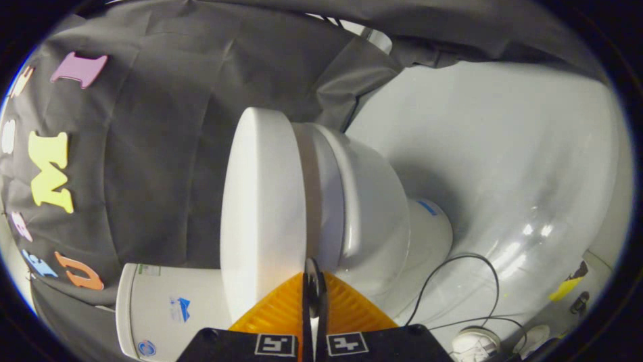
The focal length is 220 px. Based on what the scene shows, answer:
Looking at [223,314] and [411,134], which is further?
[411,134]

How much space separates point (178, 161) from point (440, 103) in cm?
97.4

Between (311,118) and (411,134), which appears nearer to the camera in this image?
(411,134)

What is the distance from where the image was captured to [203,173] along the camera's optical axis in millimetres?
853

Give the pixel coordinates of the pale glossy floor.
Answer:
(504, 157)

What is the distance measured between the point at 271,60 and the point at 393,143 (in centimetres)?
60.5

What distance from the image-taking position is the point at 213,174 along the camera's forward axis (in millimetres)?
883

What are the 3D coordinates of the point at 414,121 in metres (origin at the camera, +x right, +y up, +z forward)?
(0.279, 0.205, 0.586)

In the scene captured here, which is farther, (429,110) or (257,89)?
(257,89)

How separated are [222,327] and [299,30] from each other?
1.109 meters

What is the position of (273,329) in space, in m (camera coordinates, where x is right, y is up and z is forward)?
(-0.021, -0.076, 0.073)

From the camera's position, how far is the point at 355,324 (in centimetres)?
7.7

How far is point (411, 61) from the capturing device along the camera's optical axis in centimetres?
60.8

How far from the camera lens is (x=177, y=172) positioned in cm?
78.0

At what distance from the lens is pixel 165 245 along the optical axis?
829 mm

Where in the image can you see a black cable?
(497,283)

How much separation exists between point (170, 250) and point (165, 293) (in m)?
0.629

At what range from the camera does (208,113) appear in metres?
0.767

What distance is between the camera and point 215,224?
0.969m
